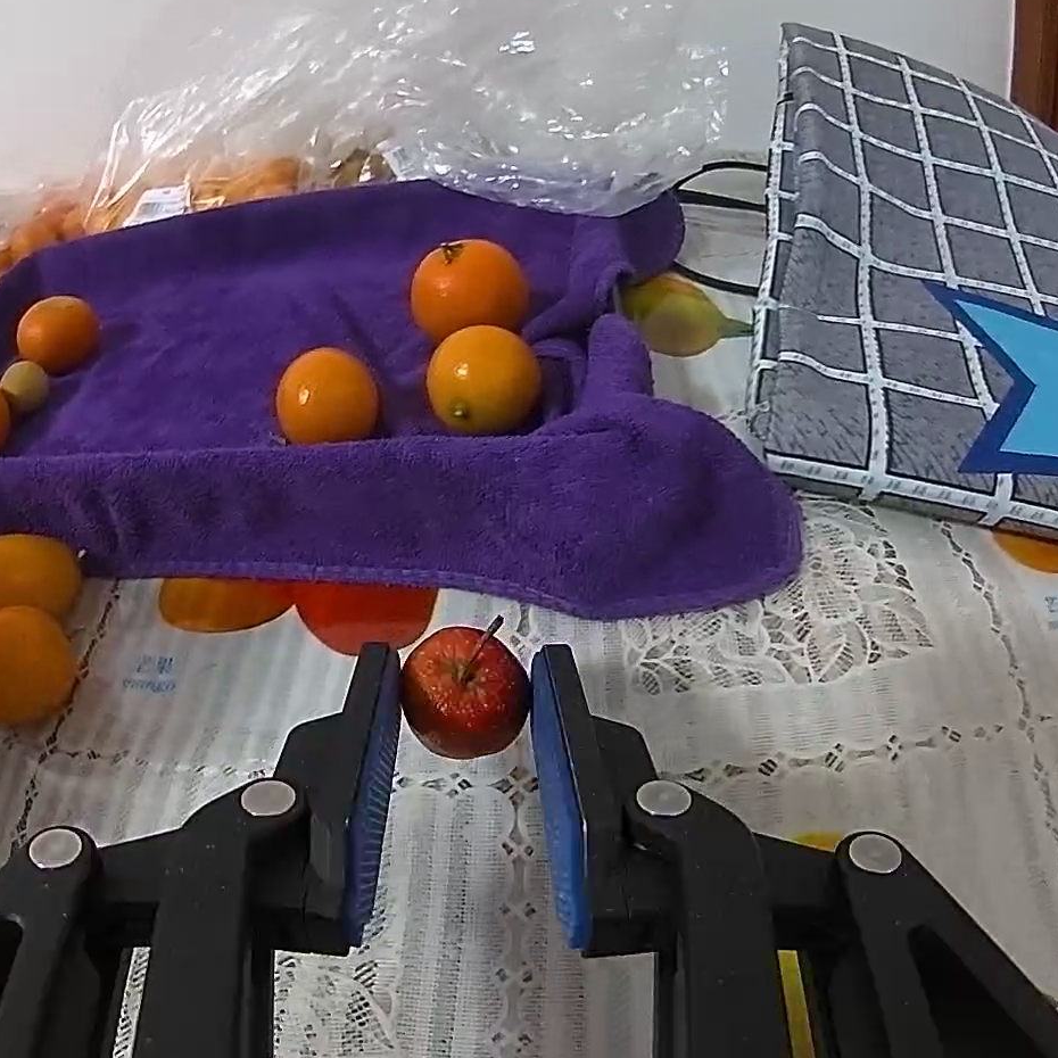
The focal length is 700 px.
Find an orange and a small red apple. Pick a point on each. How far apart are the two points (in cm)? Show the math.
Orange: pixel (486, 372), depth ≈ 20.1 cm
Small red apple: pixel (461, 679), depth ≈ 11.3 cm
Offset in the image plane ≈ 6.5 cm
Depth offset = 20.1 − 11.3 = 8.8 cm
Distance = √(offset in the image plane² + depth offset²) = √(6.5² + 8.8²) = 10.9 cm
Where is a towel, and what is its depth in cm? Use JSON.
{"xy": [625, 505], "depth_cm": 15.5}
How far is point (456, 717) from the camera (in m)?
0.111
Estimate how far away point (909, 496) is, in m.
0.164
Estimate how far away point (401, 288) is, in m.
0.299
